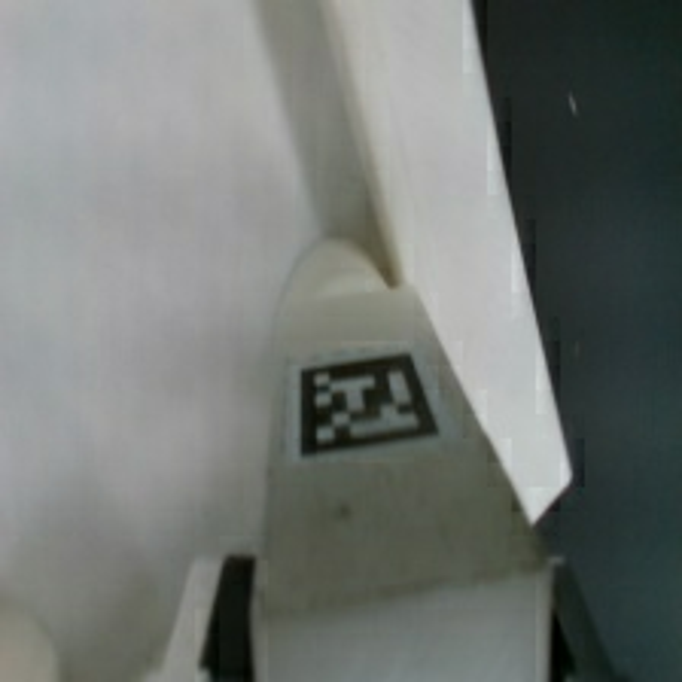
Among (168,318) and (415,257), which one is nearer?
(415,257)

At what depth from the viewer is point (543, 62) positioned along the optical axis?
0.14 metres

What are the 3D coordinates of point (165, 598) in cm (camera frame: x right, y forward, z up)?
(-5.6, 14.9, -4.6)

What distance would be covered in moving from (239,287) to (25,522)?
0.07 metres

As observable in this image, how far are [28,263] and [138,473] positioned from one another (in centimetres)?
4.3

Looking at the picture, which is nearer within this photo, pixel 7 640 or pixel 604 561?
pixel 7 640

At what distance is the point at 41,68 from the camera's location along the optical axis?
121 millimetres

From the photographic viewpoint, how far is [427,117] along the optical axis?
11.0 centimetres

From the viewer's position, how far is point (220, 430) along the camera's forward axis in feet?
0.47

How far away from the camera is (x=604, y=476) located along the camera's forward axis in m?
0.17

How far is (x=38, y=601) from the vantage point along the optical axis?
0.470ft

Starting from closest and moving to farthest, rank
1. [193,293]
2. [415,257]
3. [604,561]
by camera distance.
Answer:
[415,257]
[193,293]
[604,561]

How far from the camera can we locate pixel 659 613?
0.601ft

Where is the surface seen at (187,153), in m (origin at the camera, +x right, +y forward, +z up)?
(-0.043, 0.129, 0.027)

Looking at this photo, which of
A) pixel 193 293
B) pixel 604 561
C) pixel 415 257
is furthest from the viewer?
pixel 604 561

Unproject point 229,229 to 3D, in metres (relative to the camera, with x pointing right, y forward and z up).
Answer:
(-0.032, 0.134, 0.017)

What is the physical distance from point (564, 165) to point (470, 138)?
0.173ft

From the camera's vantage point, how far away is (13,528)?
139 millimetres

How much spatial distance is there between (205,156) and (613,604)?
168 millimetres

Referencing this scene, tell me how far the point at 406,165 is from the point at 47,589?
4.93 inches

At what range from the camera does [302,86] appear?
0.430 feet

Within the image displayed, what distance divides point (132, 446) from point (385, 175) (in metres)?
0.09

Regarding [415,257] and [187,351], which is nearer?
[415,257]
